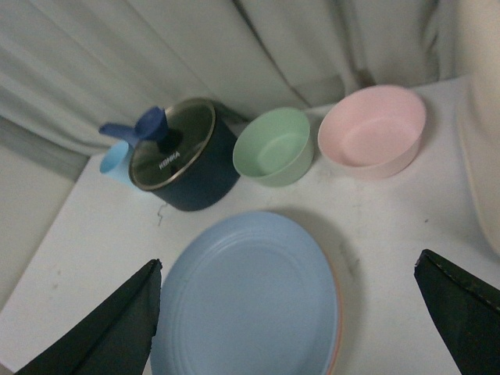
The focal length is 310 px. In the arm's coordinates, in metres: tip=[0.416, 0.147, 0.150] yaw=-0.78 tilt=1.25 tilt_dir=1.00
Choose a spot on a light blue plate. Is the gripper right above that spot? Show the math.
Light blue plate: at (248, 306)
Where the gripper would land: (400, 368)
Error right in the picture: about -0.142 m
Error up in the picture: about 0.070 m
Picture right, in the arm's axes = (cos(yaw), sin(yaw)) = (cos(-0.78), sin(-0.78)) = (0.711, -0.703)
Picture up, in the arm's axes = (-sin(yaw), cos(yaw)) = (0.703, 0.711)
Move = error right * picture right + error up * picture up = -0.142 * (0.711, -0.703) + 0.070 * (0.703, 0.711) = (-0.052, 0.150) m
Target = tip + move = (0.416, 0.147) + (-0.052, 0.150) = (0.364, 0.297) m
Length of the move = sqrt((-0.052)^2 + 0.150^2) = 0.159 m
Lined up (within 0.02 m)? 0.159 >= 0.02, so no
